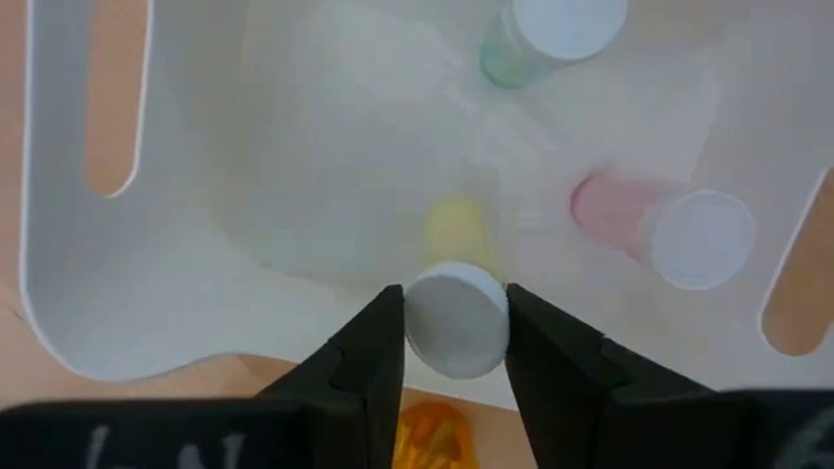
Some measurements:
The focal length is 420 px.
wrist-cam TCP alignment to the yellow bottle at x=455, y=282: Left by 0.1 in and up by 0.5 in
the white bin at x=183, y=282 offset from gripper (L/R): Left by 3.5 in
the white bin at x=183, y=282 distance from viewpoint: 5.5 in
